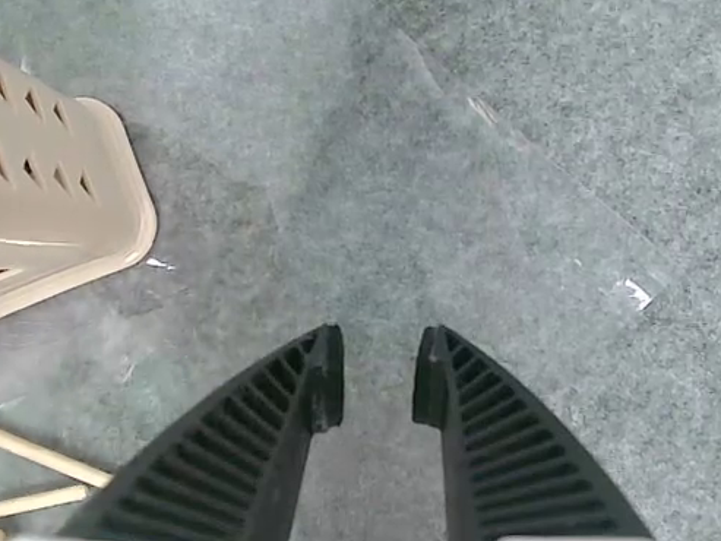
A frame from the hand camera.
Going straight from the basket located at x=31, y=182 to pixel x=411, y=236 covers 0.139 m.
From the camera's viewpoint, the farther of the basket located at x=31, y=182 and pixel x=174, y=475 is the basket located at x=31, y=182.
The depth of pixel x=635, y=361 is 0.262 m.
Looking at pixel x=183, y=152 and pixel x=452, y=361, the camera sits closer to pixel x=452, y=361.
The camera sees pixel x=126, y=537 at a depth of 0.081 m.
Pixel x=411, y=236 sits 0.272 m from the camera.
